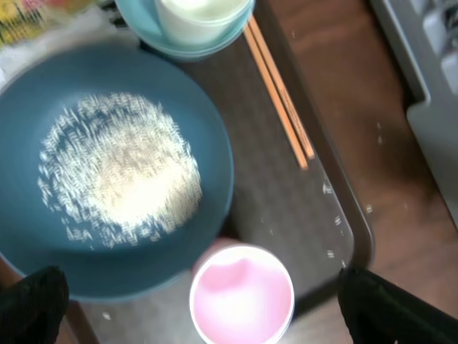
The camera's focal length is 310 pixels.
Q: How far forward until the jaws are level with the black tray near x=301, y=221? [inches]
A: 7.5 inches.
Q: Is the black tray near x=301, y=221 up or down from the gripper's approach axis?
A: Down.
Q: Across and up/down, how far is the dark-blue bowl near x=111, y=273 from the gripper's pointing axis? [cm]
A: Left 7.7 centimeters, down 12.2 centimeters.
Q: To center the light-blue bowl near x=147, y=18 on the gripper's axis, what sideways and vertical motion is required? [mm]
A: Left 45 millimeters, up 74 millimeters.
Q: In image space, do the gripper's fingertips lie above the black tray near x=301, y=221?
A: No.
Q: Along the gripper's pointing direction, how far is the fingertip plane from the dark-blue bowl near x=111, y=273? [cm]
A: 12.8 centimeters.
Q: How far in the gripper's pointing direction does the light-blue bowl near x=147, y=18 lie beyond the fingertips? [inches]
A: 8.6 inches.
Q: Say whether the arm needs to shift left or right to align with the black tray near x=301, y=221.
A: Right.
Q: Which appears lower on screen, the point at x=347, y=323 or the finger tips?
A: The point at x=347, y=323.
